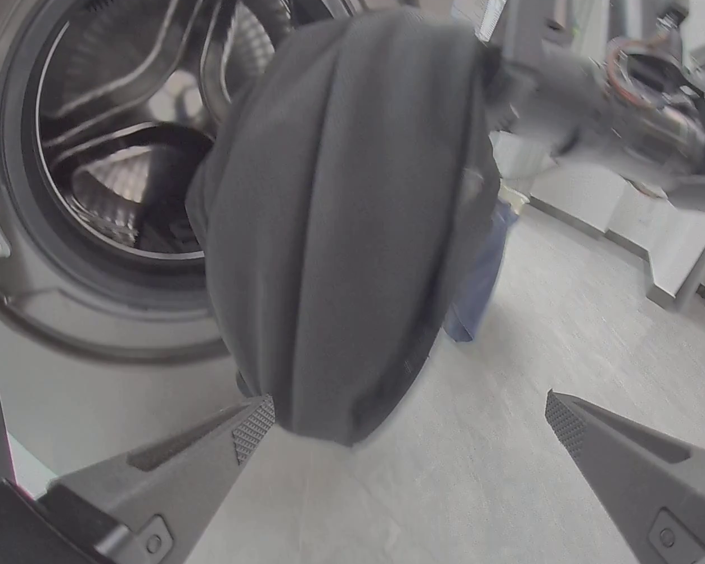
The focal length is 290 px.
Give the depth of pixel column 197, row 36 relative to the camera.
32 cm

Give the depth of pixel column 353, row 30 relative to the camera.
10 cm

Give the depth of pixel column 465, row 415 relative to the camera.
55 cm

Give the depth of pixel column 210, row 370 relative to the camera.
33 cm

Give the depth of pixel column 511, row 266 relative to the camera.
114 cm

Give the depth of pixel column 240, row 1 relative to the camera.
33 cm

